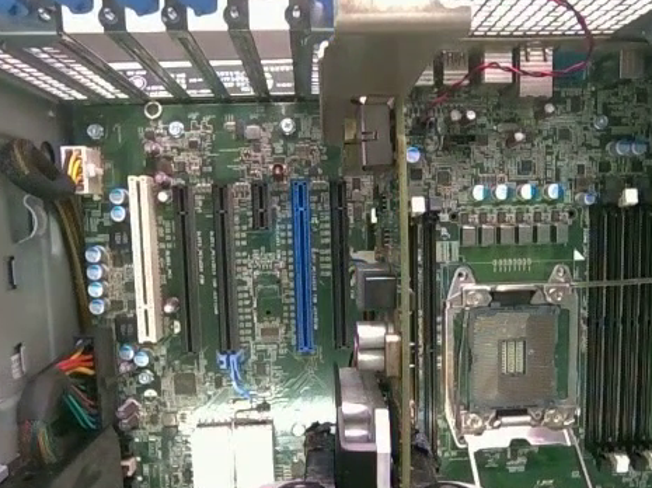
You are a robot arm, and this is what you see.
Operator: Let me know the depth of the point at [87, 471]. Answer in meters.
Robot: 0.244 meters
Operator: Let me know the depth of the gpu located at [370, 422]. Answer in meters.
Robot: 0.120 meters
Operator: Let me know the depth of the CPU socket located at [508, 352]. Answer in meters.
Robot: 0.305 meters
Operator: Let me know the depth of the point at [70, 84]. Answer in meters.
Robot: 0.252 meters
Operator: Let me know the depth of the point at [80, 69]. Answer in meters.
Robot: 0.232 meters
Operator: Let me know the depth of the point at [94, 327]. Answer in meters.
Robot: 0.294 meters
